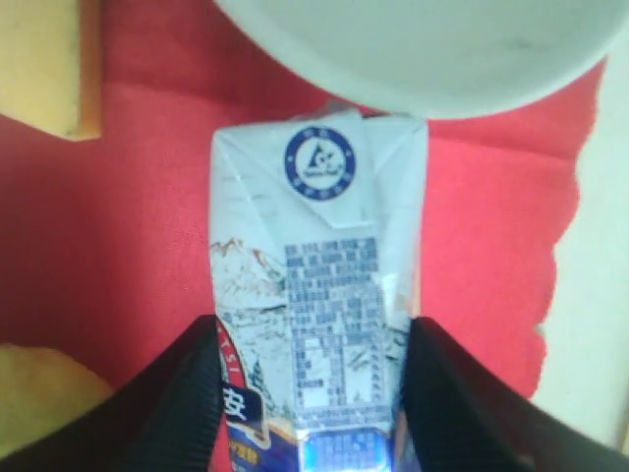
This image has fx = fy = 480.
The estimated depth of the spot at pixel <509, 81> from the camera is 12 centimetres.
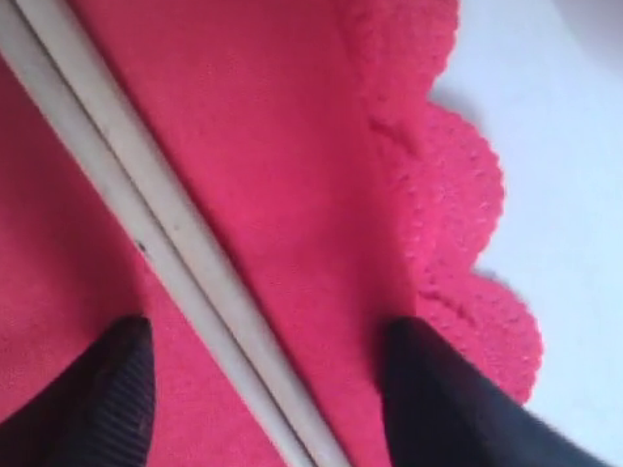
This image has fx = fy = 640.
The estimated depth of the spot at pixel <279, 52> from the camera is 11 centimetres.
